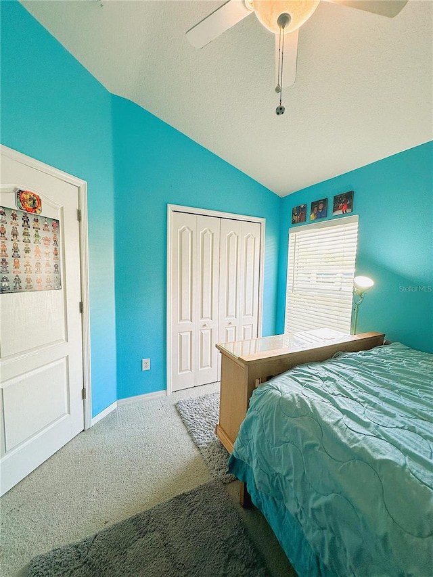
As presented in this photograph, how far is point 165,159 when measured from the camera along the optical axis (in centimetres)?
226

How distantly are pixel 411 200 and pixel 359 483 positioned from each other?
211 centimetres

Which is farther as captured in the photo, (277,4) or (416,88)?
(416,88)

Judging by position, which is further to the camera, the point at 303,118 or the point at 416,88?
the point at 303,118

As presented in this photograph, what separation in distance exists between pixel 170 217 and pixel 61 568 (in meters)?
2.43

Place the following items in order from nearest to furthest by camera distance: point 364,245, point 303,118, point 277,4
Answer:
1. point 277,4
2. point 303,118
3. point 364,245

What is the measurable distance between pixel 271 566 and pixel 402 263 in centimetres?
221

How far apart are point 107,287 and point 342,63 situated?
237cm

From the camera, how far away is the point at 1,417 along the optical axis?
4.30ft

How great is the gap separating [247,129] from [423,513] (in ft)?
8.36

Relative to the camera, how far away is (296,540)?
888 millimetres

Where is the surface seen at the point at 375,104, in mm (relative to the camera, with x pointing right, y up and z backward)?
(1114, 1287, -1517)

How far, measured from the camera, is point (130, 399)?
226 cm

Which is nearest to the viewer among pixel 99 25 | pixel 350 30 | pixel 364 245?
pixel 350 30

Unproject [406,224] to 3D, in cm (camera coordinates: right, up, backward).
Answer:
(162, 55, -184)

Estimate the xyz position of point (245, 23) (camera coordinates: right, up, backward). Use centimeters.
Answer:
(17, 155, -127)

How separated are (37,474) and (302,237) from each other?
10.7ft

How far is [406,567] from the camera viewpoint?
0.55m

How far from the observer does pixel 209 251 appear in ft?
8.34

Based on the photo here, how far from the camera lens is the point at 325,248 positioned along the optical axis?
8.23 ft

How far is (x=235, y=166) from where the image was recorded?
2.62 metres

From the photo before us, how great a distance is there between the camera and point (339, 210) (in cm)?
232

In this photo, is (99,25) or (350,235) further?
(350,235)
